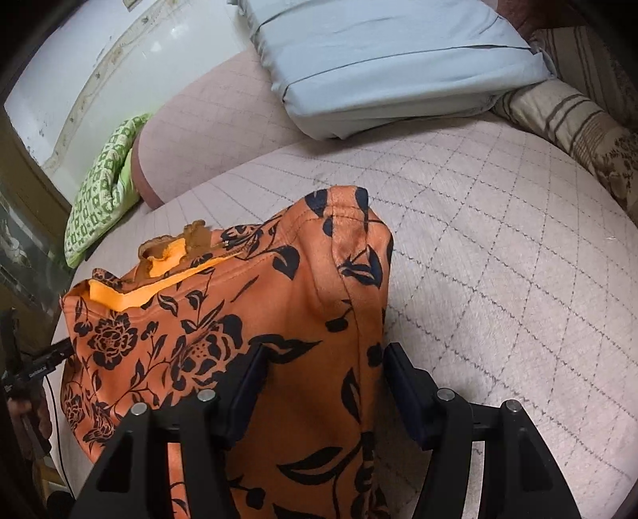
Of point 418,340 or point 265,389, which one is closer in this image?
point 265,389

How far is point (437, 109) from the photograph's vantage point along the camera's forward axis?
229 millimetres

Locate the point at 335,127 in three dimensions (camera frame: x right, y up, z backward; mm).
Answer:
(15, 188, -260)

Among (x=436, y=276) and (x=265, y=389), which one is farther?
(x=436, y=276)

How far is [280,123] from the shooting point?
378 millimetres

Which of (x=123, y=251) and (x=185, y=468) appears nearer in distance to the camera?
(x=185, y=468)

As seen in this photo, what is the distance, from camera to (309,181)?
0.975 feet

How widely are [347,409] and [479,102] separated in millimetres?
378

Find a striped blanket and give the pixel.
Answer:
[578,120]

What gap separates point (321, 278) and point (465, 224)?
149mm

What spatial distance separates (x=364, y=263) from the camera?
115 mm

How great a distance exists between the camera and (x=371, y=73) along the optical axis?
0.21 m

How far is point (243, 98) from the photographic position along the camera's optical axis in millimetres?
354

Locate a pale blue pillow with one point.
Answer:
(391, 60)

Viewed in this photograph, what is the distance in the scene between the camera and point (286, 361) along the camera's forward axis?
0.10m

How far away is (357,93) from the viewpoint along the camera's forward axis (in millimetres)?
221

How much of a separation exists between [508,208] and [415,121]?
22.6cm

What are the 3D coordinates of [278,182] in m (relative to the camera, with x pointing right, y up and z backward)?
(-0.063, 0.140, -0.328)

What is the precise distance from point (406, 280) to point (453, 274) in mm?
37
